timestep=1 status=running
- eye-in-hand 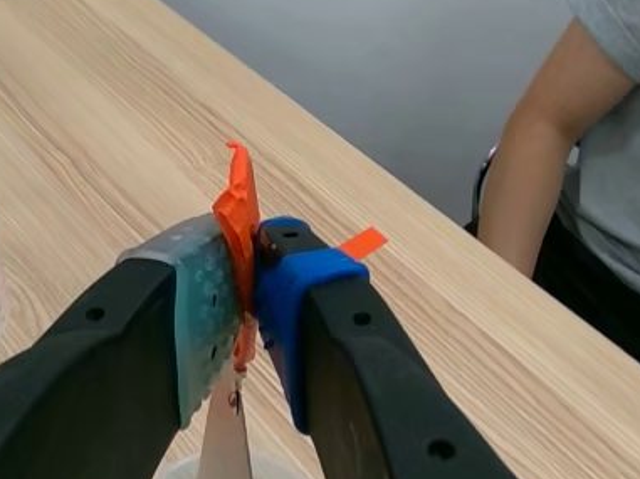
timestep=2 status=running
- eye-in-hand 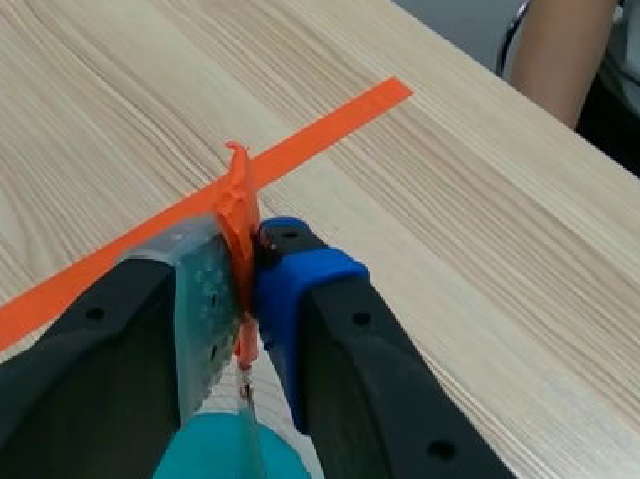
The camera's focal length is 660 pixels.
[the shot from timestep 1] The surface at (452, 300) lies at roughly 19.6 inches from the camera.
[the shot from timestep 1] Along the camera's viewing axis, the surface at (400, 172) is 44.6 inches out.
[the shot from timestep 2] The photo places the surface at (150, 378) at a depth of 3.8 inches.
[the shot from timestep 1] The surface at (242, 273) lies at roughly 4.9 inches from the camera.
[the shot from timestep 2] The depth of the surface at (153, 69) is 16.2 inches.
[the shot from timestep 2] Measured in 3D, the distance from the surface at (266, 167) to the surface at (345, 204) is 2.0 inches.
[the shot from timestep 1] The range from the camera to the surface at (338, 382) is 3.4 inches.
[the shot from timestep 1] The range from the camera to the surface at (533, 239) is 28.5 inches.
